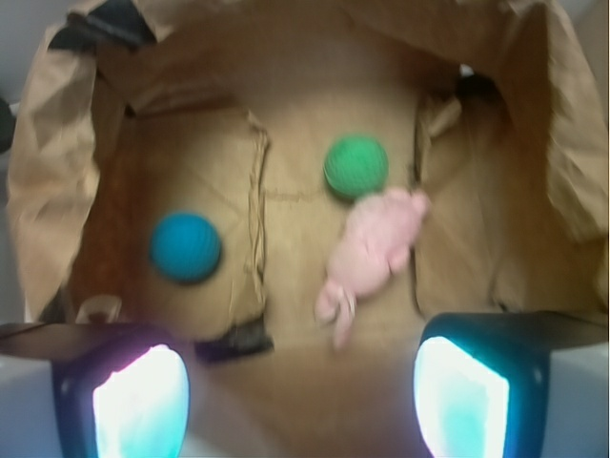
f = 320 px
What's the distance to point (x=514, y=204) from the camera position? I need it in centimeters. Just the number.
19.9
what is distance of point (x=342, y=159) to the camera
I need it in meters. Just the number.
0.188
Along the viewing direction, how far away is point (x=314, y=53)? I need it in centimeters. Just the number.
20.5
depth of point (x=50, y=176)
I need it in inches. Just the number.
4.5
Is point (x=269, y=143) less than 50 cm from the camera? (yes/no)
yes
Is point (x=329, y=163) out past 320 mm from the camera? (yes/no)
no
